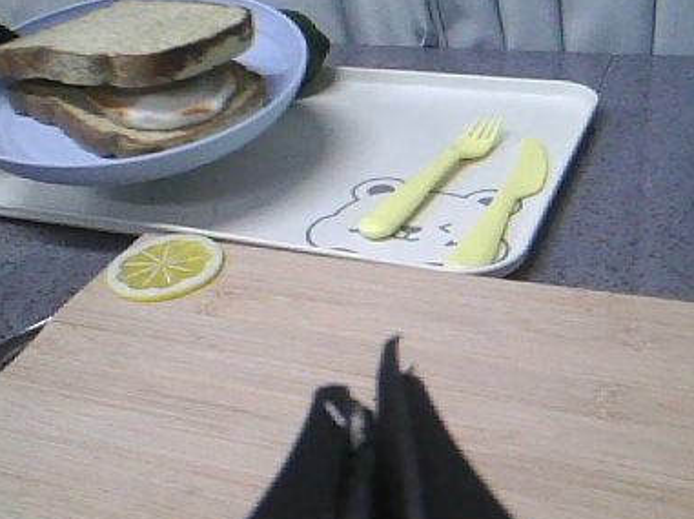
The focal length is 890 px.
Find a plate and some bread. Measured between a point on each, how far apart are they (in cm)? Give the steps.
Plate: at (26, 148), depth ≈ 53.3 cm
Bread: at (135, 42), depth ≈ 51.4 cm
Difference across the image ≈ 9.1 cm
Depth difference = 53.3 - 51.4 = 1.9 cm
Total distance = √(difference across the image² + depth difference²) = √(9.1² + 1.9²) = 9.3 cm
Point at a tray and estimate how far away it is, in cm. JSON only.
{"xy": [297, 188], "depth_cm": 55.4}
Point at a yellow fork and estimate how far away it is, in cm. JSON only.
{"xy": [387, 217], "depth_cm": 49.8}
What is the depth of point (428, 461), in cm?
9.0
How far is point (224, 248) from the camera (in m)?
0.47
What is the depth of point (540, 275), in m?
0.45
